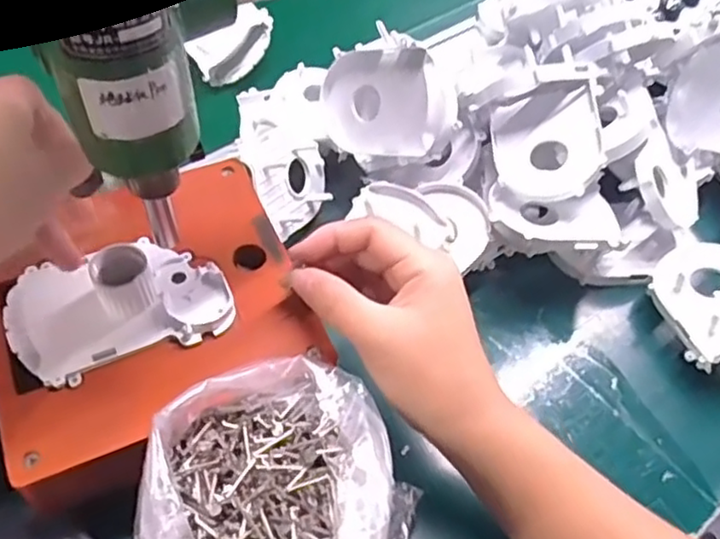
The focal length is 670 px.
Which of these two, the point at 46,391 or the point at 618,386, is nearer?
the point at 46,391

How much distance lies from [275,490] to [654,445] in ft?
0.752

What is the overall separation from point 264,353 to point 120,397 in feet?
0.226

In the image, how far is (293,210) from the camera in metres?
0.436

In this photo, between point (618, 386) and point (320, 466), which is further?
point (618, 386)

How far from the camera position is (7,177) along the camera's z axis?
0.847 ft

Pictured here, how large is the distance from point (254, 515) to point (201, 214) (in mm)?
174

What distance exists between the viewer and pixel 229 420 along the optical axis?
0.969 feet

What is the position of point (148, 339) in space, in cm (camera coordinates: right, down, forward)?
(-10.2, 3.3, 32.1)

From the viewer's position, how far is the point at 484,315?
0.422m

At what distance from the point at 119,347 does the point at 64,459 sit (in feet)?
0.178

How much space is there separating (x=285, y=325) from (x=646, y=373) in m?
0.231

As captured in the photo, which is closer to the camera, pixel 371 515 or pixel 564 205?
pixel 371 515

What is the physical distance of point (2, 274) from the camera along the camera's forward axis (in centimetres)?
33.5

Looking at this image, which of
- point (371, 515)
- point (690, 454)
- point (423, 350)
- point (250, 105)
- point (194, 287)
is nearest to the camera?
point (371, 515)

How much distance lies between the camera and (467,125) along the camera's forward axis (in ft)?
1.458

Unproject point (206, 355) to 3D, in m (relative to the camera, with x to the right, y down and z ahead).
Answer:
(-0.074, 0.041, 0.322)

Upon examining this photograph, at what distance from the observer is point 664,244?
1.444 feet

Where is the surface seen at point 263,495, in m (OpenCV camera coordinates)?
(-0.039, 0.091, 0.267)

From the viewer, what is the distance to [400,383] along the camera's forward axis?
0.294m

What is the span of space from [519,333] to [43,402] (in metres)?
0.269

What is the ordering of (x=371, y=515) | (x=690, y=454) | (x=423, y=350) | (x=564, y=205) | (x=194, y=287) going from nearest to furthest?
(x=371, y=515)
(x=423, y=350)
(x=194, y=287)
(x=690, y=454)
(x=564, y=205)

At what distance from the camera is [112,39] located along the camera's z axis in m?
0.205
